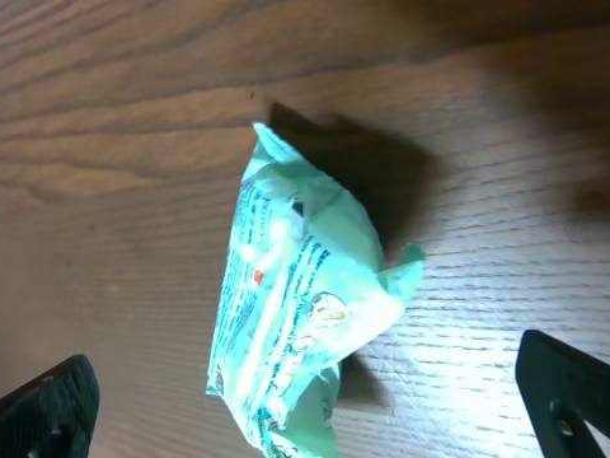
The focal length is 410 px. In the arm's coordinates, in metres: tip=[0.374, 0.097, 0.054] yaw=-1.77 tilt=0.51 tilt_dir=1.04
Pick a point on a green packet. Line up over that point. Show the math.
Green packet: pixel (313, 294)
Spot straight below the gripper: (340, 323)
Error right in the image ≈ -0.009 m
Error up in the image ≈ 0.007 m
Image right, in the arm's axes = (cos(yaw), sin(yaw)) = (cos(-1.77), sin(-1.77)) = (-0.198, -0.980)
Image up, in the arm's axes = (-sin(yaw), cos(yaw)) = (0.980, -0.198)
Move = error right × image right + error up × image up = -0.009 × (-0.198, -0.980) + 0.007 × (0.980, -0.198) = (0.009, 0.007) m
New position = tip + move = (0.374, 0.097) + (0.009, 0.007) = (0.383, 0.104) m
Distance to move = √(0.009² + 0.007²) = 0.011 m
Lined up already (within 0.02 m)? 0.011 < 0.02, so yes
